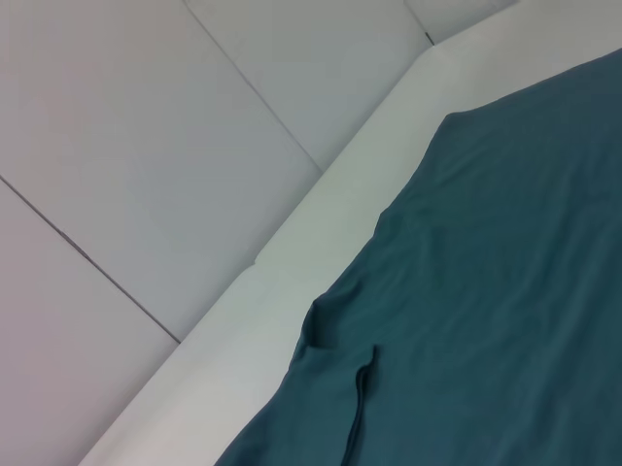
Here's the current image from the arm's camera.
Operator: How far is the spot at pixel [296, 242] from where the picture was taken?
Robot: 855 millimeters
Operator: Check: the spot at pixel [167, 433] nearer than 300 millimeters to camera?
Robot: No
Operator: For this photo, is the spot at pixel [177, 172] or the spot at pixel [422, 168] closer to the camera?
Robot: The spot at pixel [422, 168]
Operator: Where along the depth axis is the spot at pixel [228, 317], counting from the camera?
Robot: 817 millimeters
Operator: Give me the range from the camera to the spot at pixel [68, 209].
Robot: 808 millimeters
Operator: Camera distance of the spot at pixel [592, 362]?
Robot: 346 millimeters
